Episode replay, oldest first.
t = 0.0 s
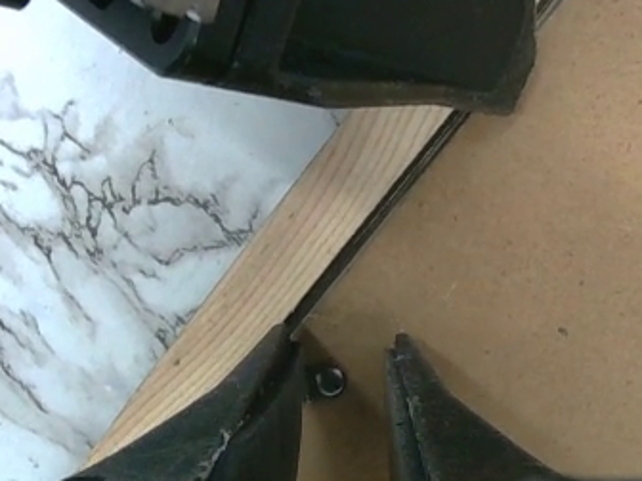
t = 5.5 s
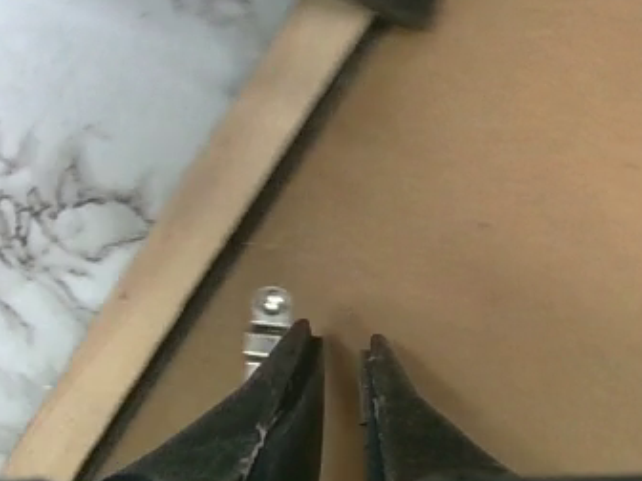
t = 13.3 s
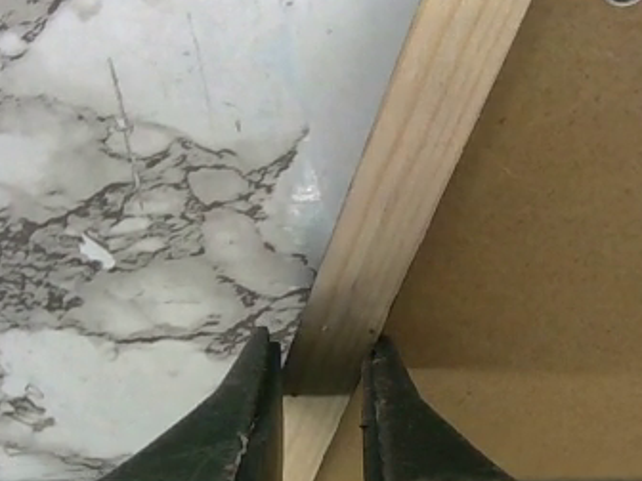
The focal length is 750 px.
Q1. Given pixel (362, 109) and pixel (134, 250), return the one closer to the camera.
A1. pixel (362, 109)

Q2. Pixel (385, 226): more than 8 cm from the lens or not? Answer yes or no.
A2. yes

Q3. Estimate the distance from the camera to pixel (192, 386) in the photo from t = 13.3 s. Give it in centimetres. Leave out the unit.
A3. 18.3

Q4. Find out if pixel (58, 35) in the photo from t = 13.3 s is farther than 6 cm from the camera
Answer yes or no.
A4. yes

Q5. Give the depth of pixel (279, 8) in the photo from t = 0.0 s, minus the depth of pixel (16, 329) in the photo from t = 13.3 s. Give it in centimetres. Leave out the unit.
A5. -11.6

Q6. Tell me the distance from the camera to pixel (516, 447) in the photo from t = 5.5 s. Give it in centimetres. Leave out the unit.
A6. 15.3

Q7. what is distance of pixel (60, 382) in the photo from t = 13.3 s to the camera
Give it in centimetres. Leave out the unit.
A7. 19.3

